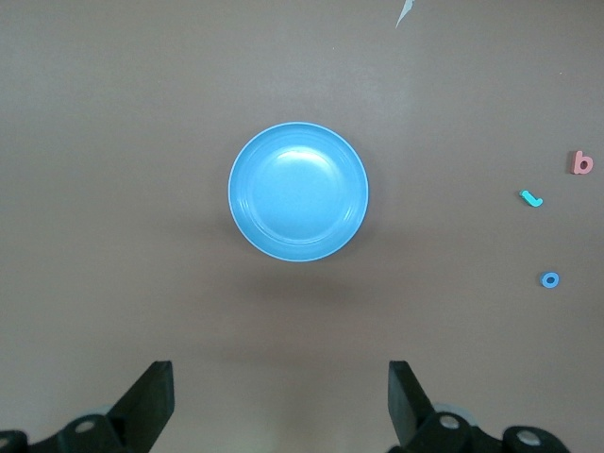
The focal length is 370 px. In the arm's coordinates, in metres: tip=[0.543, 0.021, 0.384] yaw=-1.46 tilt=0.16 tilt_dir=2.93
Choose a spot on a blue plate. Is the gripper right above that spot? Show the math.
Blue plate: pixel (298, 188)
Spot straight below the gripper: (310, 210)
Offset right in the image ≈ -0.017 m
Offset up in the image ≈ 0.032 m
Image right, in the arm's axes = (cos(yaw), sin(yaw)) = (cos(-1.46), sin(-1.46)) = (0.111, -0.994)
Image up, in the arm's axes = (-sin(yaw), cos(yaw)) = (0.994, 0.111)
Move = offset right * image right + offset up * image up = -0.017 * (0.111, -0.994) + 0.032 * (0.994, 0.111) = (0.030, 0.020) m
Target = tip + move = (0.543, 0.021) + (0.030, 0.020) = (0.573, 0.041) m
Length of the move = sqrt(0.030^2 + 0.020^2) = 0.036 m
Lined up (within 0.02 m)? 0.036 >= 0.02, so no
